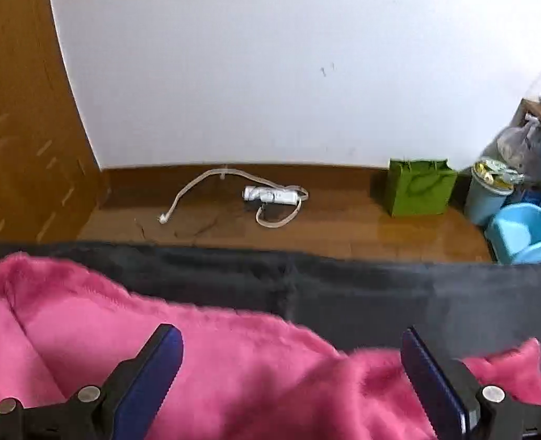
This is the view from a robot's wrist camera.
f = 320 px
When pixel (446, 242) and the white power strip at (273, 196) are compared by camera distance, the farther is the white power strip at (273, 196).
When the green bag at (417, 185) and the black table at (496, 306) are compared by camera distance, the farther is the green bag.
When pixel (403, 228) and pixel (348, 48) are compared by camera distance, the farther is pixel (403, 228).
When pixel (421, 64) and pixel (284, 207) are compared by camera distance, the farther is pixel (284, 207).
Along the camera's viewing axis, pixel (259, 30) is 1.13 metres out.
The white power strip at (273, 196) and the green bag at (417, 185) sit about 0.67 metres from each other.
